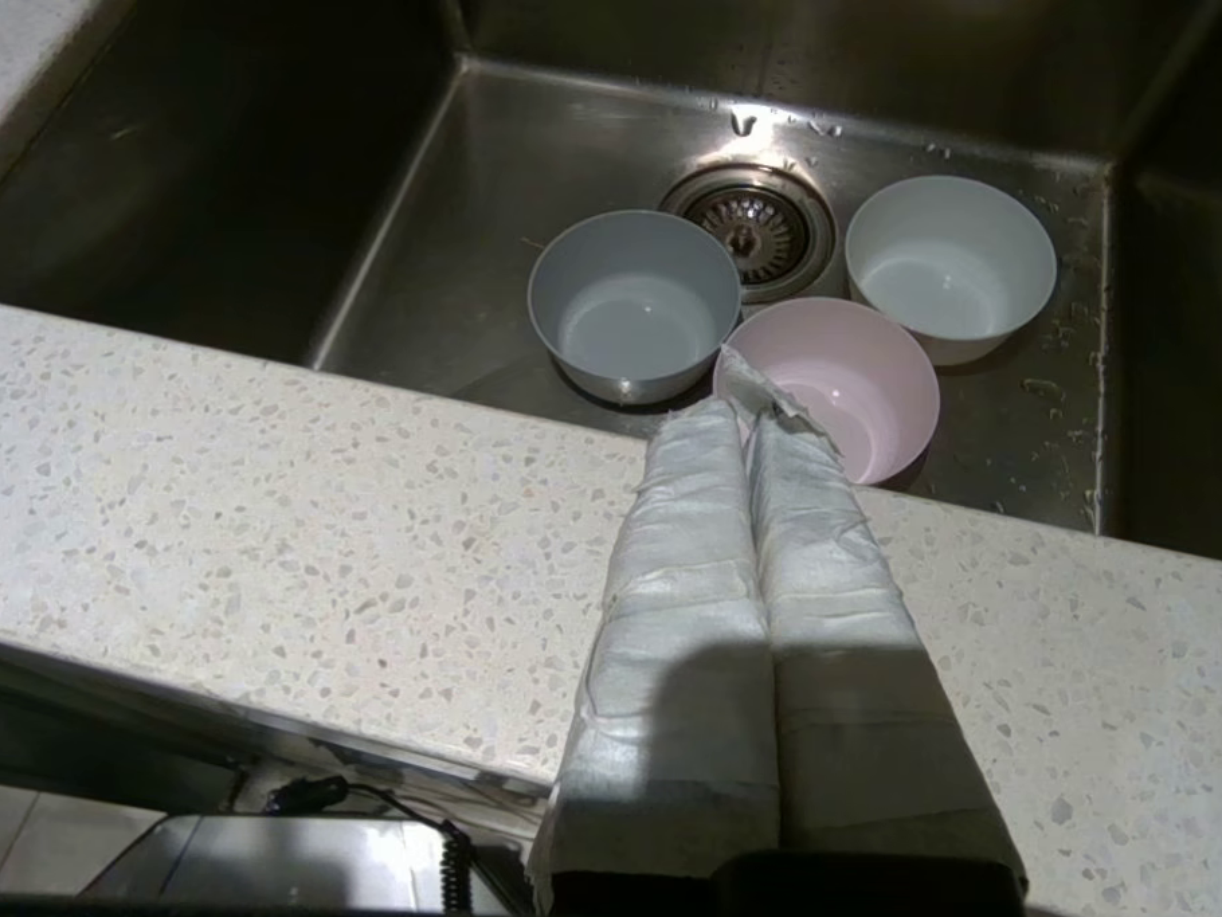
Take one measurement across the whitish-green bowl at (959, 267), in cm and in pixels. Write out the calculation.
Real size ≈ 12.0 cm
Opposite edges: (875, 192), (1024, 324)
Apparent size = √((1024 − 875)² + (324 − 192)²) = 199 px
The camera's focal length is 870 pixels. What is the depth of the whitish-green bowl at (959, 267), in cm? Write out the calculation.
Depth = focal length × real size ÷ apparent size = 870 × 12.0 ÷ 199 = 52.5 cm
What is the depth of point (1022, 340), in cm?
51.8
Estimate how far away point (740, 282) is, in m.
0.54
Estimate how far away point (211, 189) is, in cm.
41.8
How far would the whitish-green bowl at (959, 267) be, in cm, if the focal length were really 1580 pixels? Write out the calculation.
Depth = focal length × real size ÷ apparent size = 1580 × 12.0 ÷ 199 = 95.3 cm
